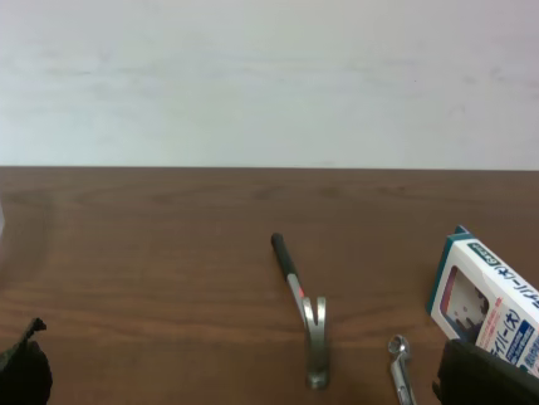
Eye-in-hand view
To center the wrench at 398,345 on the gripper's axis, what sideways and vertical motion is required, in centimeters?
12.2 centimetres to the right; 14.5 centimetres down
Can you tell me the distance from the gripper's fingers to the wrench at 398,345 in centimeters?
26.0 centimetres
